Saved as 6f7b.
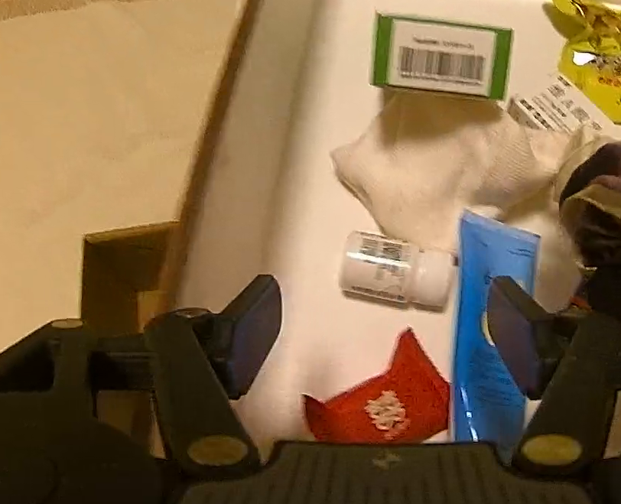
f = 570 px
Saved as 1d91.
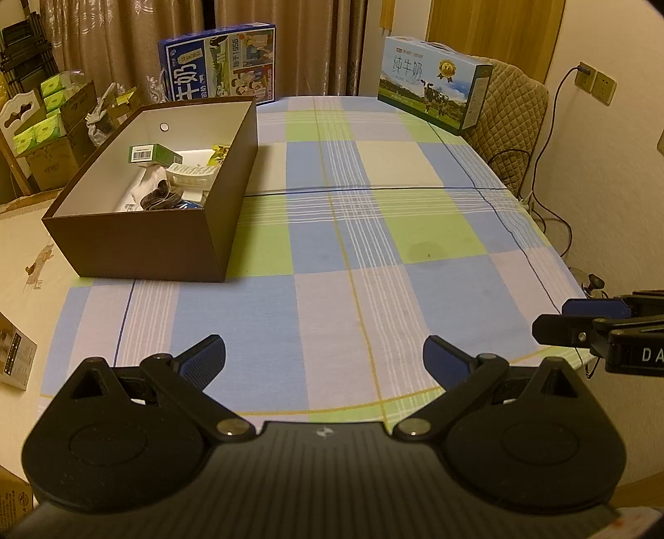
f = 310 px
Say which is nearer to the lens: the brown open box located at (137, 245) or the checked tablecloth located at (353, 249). That's the brown open box.
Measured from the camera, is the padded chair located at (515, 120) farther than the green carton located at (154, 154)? yes
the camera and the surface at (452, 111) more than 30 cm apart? yes
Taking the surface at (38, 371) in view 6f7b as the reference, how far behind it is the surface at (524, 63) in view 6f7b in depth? Around 22.3 cm deeper.
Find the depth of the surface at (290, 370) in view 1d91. I'd say 29.4 cm.
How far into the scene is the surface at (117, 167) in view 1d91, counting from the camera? Depth: 43.1 cm.
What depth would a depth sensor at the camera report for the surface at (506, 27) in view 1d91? Estimated at 61.9 cm.
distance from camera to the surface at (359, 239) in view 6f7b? 24.8 cm, roughly.
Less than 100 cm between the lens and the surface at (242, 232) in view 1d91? yes
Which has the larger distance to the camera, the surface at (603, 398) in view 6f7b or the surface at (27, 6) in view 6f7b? The surface at (27, 6) in view 6f7b is further.
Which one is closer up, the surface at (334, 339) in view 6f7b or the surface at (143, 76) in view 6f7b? Closer: the surface at (334, 339) in view 6f7b
